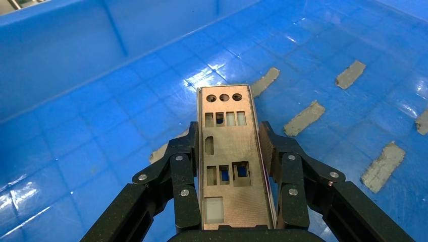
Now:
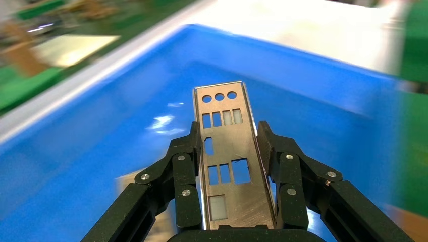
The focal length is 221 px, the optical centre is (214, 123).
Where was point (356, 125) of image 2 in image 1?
out of view
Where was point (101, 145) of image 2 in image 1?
[210, 48]
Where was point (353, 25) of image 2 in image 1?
out of view
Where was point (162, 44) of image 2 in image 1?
out of view
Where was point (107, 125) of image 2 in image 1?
[219, 29]
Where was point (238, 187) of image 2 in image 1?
moved
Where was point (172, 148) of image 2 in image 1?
on the gripper
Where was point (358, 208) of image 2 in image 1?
on the gripper
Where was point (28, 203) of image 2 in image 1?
[121, 88]
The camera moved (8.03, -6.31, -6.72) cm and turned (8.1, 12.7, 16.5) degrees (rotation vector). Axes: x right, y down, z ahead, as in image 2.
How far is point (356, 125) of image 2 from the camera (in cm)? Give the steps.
Same point in image 1: out of view, so can't triangulate
Estimated depth ≈ 29.8 cm
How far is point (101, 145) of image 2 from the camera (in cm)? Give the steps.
Same point in image 1: (210, 48)
Lens distortion: small
Corrected for the turn = (210, 48) rotated by (-8.1, -12.7, -16.5) degrees = (145, 90)
Disparity in y = 90 − 145 = -55 px
Pixels from centre = 90 − 123 = -33 px
Depth = (focal length × move down − pixels from centre × move ahead) ÷ disparity = (221 × (-6.31) − (-33) × (-6.72)) ÷ (-55) = (-1394.51 − 221.76) ÷ (-55) = -1616.27 ÷ (-55) = 29.4 cm
